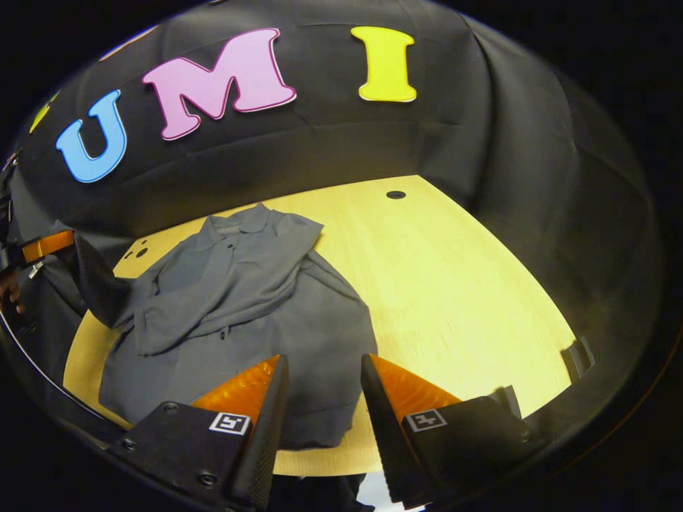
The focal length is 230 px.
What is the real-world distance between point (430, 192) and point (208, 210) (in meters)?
0.714

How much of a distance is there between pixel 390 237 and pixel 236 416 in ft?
1.473

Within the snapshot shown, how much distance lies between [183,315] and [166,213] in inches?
20.82

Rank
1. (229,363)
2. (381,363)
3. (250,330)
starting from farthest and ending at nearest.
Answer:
(250,330), (229,363), (381,363)

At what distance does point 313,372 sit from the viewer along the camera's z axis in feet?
0.805

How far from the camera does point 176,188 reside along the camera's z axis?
0.548 meters

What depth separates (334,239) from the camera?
0.490 m

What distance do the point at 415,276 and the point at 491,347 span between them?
185mm

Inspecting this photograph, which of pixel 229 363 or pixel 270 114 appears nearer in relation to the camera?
pixel 229 363

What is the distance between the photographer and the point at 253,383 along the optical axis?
0.327 feet

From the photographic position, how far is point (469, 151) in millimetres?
603

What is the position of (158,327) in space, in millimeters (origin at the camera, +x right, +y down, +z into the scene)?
(-325, 146, 292)

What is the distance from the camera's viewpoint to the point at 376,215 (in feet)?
1.802

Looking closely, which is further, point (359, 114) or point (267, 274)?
point (359, 114)

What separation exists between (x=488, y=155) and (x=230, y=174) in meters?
0.826

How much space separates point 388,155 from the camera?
2.130ft

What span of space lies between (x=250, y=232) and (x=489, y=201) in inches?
29.72

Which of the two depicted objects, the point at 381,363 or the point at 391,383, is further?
the point at 381,363

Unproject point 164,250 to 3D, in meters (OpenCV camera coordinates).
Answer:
(-0.545, -0.023, 0.554)

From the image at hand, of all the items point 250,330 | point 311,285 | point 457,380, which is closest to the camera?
point 457,380

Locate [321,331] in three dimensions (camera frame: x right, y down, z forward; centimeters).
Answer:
(-2.6, 11.9, 30.2)

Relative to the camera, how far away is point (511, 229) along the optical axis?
0.570m

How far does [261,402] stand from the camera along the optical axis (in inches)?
3.22
